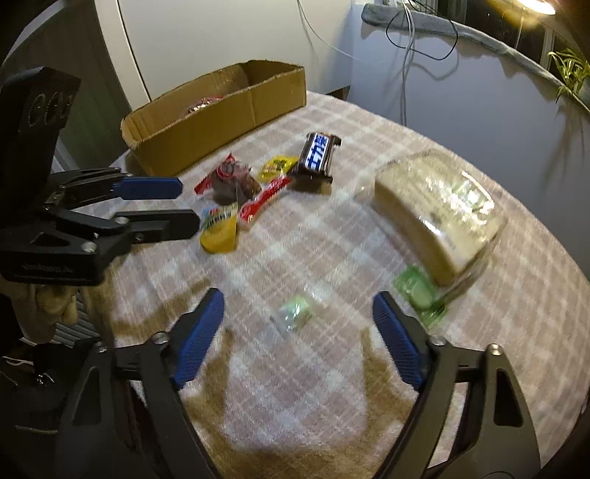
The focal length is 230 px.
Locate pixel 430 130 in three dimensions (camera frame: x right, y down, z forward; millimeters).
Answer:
(407, -312, 556)

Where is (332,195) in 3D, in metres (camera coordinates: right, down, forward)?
(0.032, -0.034, 0.202)

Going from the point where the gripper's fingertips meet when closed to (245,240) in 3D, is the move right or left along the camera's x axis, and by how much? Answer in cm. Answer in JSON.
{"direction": "left", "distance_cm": 4.2}

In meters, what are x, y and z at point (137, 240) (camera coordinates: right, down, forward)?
(-0.084, 0.004, 0.099)

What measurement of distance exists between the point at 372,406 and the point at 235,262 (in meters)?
0.142

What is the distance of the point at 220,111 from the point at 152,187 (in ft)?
0.422

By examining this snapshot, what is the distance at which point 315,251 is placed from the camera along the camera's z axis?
0.564ft

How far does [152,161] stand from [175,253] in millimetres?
112

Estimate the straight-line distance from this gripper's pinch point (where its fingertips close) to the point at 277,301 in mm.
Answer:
27

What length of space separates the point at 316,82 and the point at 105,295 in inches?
27.30

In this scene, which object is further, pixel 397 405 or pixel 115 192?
pixel 115 192

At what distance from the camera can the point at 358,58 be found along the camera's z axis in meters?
0.558

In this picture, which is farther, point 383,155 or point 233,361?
point 383,155

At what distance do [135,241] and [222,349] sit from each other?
0.088 meters

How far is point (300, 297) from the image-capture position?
151 mm

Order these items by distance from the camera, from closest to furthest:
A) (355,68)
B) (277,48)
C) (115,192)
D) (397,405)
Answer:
1. (397,405)
2. (115,192)
3. (277,48)
4. (355,68)

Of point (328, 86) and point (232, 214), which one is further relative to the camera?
point (328, 86)

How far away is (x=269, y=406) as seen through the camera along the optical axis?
110 millimetres

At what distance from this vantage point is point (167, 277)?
16.4 centimetres

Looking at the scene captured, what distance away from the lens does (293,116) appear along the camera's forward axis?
0.294 metres

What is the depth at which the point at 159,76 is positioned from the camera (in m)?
0.283

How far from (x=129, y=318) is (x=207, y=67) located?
17.71 inches

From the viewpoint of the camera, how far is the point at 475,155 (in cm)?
47.8

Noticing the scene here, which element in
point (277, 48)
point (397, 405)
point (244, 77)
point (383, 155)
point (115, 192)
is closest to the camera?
point (397, 405)

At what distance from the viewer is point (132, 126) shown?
26.9 cm

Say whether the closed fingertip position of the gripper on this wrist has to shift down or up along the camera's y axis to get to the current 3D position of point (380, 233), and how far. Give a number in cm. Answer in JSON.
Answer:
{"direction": "up", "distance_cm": 3.6}

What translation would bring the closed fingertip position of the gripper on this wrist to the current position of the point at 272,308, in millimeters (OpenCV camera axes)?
(-17, 15, 18)
